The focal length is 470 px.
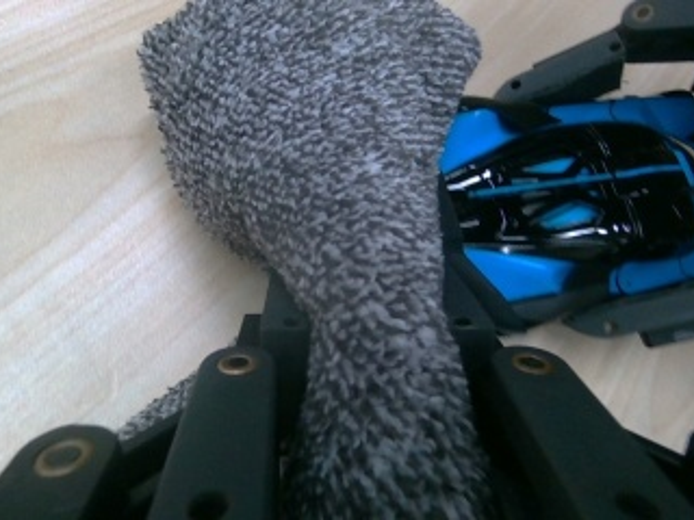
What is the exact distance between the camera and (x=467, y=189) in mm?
120

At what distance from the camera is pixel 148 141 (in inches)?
5.04

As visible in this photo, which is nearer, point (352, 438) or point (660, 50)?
point (352, 438)

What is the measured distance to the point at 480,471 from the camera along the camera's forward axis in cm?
6.4

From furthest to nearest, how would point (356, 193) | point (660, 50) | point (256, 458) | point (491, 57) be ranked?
point (491, 57)
point (660, 50)
point (356, 193)
point (256, 458)

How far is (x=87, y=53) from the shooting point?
0.130m

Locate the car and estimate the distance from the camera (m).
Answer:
(593, 206), 0.124 m

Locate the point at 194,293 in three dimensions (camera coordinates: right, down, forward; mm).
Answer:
(-40, 9, 120)

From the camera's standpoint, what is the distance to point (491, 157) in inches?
4.86

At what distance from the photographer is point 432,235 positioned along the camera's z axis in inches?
3.19

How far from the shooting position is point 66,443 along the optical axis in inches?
2.20

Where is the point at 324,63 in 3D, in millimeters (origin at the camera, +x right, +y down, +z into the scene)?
(-5, -38, 91)

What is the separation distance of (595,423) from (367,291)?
0.111ft

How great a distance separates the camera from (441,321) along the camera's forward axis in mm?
73

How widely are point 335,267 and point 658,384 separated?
0.143 meters

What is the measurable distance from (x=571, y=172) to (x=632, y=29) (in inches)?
1.96

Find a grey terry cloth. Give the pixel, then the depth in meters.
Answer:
(330, 183), 0.082 meters

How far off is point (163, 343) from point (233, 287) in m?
0.023

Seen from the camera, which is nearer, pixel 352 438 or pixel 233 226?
pixel 352 438
